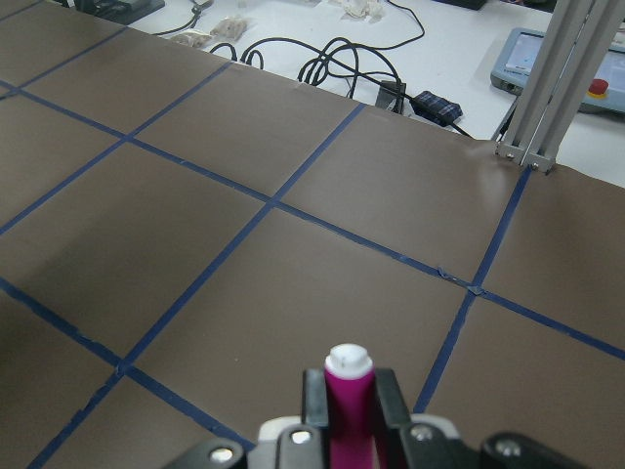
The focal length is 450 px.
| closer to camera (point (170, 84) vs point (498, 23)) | point (170, 84) |
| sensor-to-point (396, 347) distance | 42 cm |
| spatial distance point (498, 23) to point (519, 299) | 77 cm |
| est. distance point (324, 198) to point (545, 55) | 28 cm |
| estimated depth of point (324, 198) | 54 cm |
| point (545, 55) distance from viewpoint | 47 cm |
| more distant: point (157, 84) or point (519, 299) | point (157, 84) |
